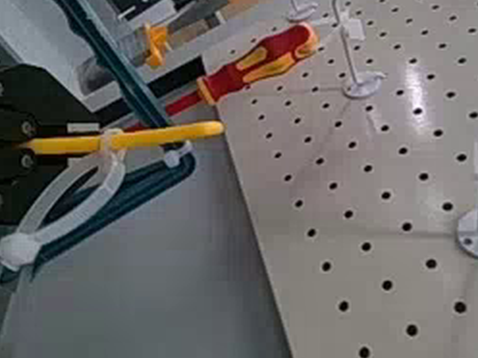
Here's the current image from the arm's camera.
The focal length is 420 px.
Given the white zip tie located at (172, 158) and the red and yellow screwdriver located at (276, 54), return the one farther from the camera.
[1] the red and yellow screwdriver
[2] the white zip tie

1

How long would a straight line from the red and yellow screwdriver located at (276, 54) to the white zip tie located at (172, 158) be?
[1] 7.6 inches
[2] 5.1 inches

2

